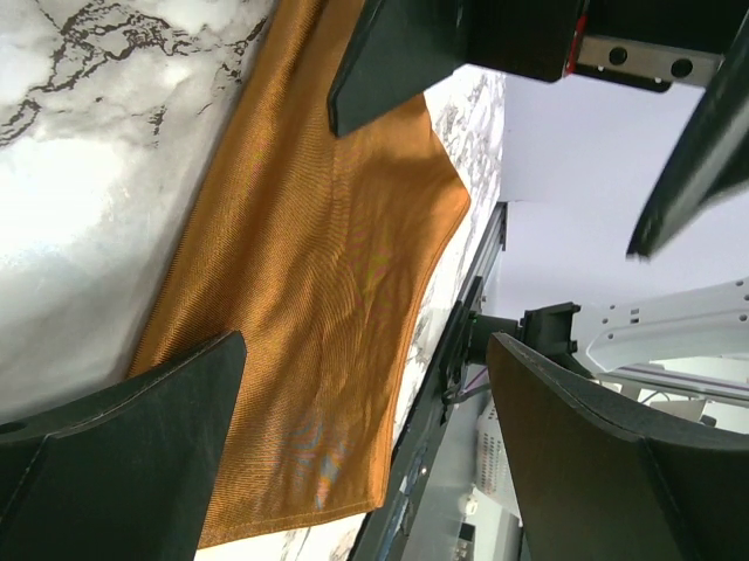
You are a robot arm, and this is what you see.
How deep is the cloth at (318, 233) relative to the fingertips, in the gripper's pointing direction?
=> 62 millimetres
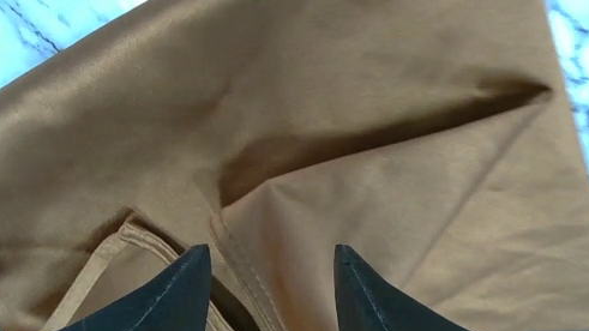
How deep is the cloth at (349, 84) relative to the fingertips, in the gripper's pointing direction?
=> 55 millimetres
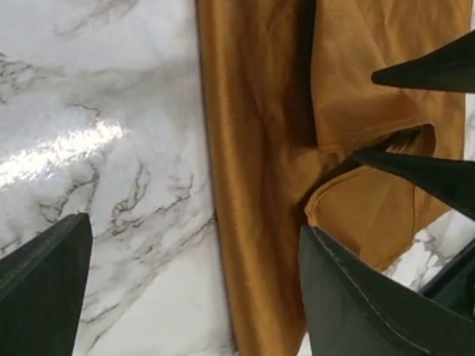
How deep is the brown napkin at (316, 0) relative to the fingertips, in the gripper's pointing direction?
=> 188 millimetres
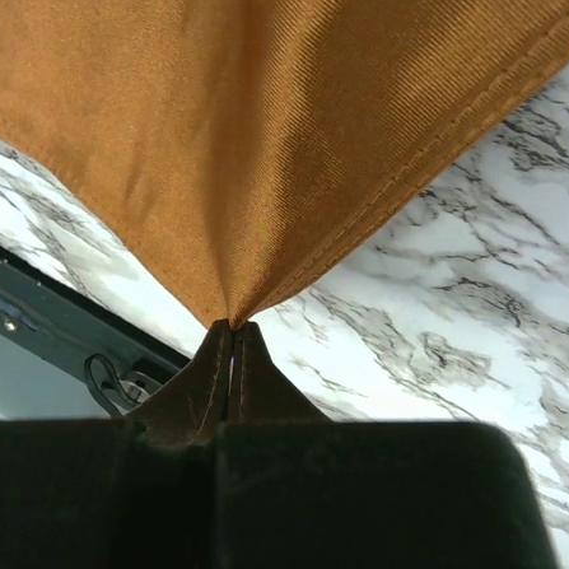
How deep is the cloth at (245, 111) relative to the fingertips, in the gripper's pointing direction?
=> 23 millimetres
